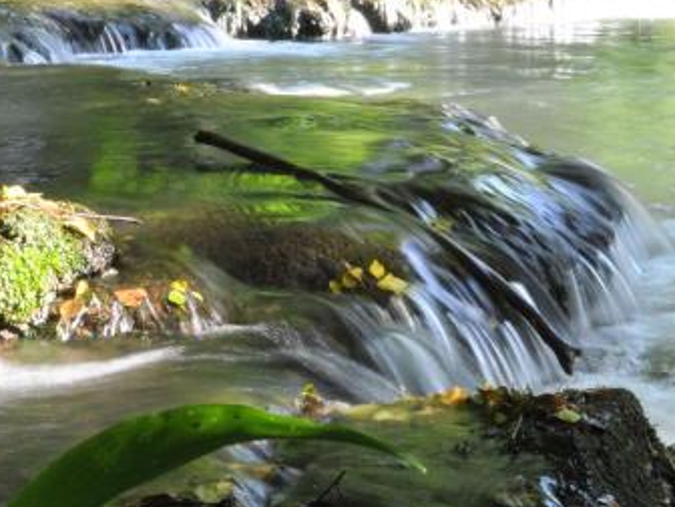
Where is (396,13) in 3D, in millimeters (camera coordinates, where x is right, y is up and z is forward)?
(699, 2833, 15727)

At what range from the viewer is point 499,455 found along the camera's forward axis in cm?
279

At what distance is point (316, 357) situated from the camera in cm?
405

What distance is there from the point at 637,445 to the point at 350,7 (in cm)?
1290

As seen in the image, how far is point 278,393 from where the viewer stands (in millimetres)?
3626

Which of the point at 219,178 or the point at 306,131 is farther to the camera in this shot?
the point at 306,131

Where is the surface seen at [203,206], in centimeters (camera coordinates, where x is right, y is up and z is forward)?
(-51, 18, 517)

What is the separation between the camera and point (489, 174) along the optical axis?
20.1 feet

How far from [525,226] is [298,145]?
1426mm

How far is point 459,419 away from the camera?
9.90 feet

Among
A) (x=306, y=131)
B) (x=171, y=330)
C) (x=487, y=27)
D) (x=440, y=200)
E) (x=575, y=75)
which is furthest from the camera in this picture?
(x=487, y=27)

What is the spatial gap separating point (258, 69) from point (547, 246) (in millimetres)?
6849

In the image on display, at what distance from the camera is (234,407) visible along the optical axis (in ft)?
2.97

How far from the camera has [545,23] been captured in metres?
17.1

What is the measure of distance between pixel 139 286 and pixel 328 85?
22.8 feet

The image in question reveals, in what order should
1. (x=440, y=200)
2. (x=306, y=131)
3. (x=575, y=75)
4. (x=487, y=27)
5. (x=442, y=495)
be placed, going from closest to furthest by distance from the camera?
1. (x=442, y=495)
2. (x=440, y=200)
3. (x=306, y=131)
4. (x=575, y=75)
5. (x=487, y=27)

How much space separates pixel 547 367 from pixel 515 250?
0.75 meters

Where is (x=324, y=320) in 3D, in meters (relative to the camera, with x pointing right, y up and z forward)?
(-0.04, -0.21, 4.29)

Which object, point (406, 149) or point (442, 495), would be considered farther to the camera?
point (406, 149)

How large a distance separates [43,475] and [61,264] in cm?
349

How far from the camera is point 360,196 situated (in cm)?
528

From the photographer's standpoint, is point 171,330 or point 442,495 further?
point 171,330

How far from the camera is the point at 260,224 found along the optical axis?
4.92m
